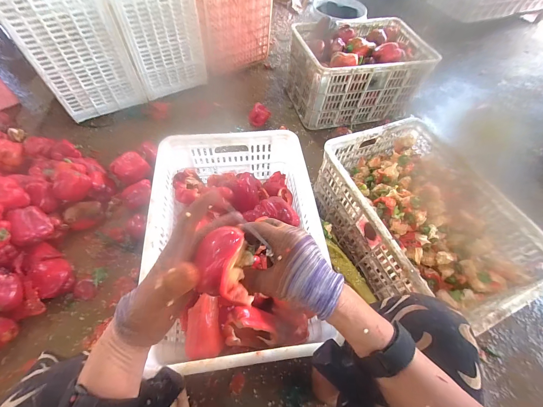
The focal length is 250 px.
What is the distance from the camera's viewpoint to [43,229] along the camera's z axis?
0.680 m

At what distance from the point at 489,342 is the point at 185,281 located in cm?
93.3

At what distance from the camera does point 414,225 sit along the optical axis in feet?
2.141

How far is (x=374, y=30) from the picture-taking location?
1.037 metres

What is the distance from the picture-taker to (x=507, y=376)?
67.5cm

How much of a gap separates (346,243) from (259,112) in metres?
0.652

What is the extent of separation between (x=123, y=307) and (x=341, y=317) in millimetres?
214

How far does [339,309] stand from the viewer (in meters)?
0.258

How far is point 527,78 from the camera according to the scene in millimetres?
1620

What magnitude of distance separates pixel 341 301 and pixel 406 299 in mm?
142

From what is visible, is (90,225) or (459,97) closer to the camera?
(90,225)

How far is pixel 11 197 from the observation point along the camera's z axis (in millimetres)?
638

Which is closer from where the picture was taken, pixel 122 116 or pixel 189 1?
pixel 189 1

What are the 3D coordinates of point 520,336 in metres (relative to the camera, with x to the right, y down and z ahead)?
(0.727, 0.389, 0.719)

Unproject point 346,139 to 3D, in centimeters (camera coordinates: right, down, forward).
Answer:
(20.9, -17.8, 68.6)

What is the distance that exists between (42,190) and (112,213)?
7.44 inches

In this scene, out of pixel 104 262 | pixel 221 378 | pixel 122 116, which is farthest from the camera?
pixel 122 116

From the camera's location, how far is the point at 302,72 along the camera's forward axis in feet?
3.276

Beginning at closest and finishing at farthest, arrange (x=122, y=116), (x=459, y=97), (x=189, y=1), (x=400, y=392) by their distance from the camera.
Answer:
1. (x=400, y=392)
2. (x=189, y=1)
3. (x=122, y=116)
4. (x=459, y=97)

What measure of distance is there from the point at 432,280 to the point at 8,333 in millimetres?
1071

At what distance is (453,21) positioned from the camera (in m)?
1.620

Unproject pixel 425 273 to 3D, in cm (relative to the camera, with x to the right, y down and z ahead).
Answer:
(41.0, 18.7, 65.6)

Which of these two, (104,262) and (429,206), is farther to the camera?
(104,262)
